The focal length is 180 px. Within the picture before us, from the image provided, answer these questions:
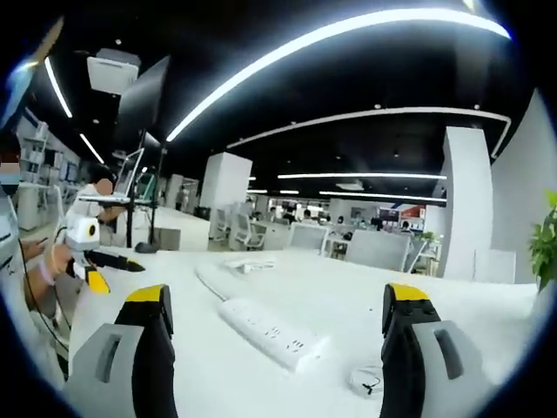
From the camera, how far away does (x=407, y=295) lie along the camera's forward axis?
0.078m

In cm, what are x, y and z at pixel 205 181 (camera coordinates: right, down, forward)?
(-192.1, -70.8, 465.2)

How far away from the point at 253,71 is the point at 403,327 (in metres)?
2.403

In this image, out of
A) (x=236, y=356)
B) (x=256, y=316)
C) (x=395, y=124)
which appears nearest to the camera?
(x=236, y=356)

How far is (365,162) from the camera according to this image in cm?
369.6

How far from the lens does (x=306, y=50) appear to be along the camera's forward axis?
1.531 meters

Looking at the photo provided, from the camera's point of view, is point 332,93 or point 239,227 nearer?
point 332,93

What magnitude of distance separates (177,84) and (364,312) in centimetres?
349.9

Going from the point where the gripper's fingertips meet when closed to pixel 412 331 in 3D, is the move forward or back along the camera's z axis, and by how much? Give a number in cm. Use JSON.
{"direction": "back", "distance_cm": 7.8}

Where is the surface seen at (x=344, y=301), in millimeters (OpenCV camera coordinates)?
(185, 260, 440)

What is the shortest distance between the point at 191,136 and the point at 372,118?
4.235 meters

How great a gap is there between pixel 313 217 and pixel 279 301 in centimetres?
439.5

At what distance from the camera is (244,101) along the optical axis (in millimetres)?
2750

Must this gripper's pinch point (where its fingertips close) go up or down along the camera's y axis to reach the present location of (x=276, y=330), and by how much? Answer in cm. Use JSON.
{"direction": "down", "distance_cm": 13.5}

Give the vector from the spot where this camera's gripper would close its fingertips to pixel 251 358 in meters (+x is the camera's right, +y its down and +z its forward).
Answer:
(-0.049, 0.161, 0.071)

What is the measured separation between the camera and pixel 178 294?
1.121 ft

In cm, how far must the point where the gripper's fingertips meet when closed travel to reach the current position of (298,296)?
38.5

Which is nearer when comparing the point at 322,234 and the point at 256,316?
the point at 256,316

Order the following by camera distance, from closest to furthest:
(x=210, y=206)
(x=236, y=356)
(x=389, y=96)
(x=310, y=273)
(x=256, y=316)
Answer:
(x=236, y=356)
(x=256, y=316)
(x=310, y=273)
(x=389, y=96)
(x=210, y=206)

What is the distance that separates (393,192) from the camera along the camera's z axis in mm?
4005

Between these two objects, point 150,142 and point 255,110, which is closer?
point 150,142

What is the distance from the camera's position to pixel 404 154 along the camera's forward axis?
2915 millimetres

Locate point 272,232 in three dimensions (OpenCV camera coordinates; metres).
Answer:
(-0.081, 0.416, 3.163)

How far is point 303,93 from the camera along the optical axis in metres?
2.317

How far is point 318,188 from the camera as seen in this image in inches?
190.40

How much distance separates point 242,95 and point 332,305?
3106mm

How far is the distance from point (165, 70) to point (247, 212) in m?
3.175
